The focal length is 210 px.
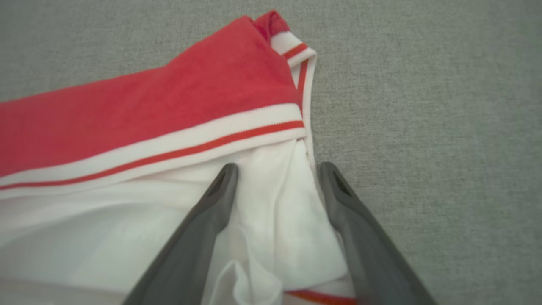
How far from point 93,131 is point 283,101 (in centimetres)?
10.7

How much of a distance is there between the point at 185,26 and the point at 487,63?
0.604 feet

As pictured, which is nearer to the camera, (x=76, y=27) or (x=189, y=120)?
(x=189, y=120)

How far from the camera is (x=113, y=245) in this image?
0.331ft

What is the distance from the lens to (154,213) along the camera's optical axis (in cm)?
10.3

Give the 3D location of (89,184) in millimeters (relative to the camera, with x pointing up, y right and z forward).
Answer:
(-18, -95, 108)

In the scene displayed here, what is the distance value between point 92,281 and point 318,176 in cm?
12.1

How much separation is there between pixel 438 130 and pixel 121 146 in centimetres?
16.7

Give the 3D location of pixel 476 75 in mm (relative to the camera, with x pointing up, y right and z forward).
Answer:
(43, 117, 112)

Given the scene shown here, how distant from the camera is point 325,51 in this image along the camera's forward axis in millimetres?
121

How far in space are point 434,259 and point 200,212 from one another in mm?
102

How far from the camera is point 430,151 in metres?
0.102

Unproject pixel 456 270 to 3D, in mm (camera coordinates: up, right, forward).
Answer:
(-52, 82, 87)

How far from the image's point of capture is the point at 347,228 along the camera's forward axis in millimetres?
74

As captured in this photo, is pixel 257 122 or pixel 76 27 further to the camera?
pixel 76 27

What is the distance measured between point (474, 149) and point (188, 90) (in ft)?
0.499

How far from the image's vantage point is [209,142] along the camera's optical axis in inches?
4.23

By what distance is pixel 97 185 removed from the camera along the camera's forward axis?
10.7 cm

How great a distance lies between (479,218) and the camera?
92 millimetres

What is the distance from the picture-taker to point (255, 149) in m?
0.107
